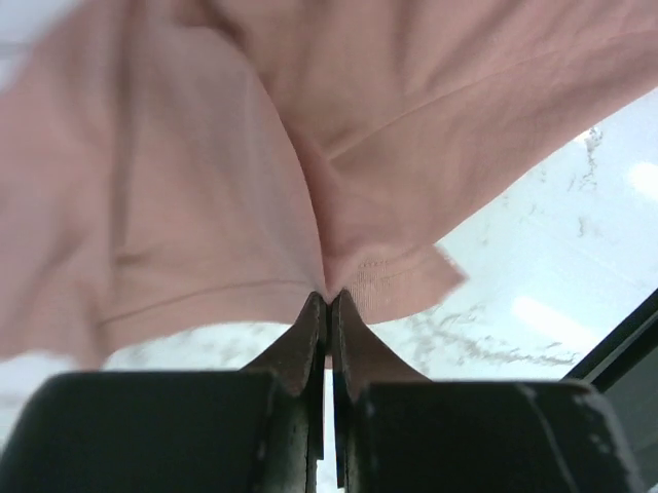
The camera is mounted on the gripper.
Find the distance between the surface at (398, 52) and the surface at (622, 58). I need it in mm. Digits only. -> 120
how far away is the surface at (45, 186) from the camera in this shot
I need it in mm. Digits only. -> 228
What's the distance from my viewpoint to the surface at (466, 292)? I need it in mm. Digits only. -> 272
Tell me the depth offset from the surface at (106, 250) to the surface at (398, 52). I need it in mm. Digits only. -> -37
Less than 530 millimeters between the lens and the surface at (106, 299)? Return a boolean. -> True
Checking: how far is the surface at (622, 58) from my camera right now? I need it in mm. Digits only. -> 212
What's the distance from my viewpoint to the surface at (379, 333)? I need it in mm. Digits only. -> 286
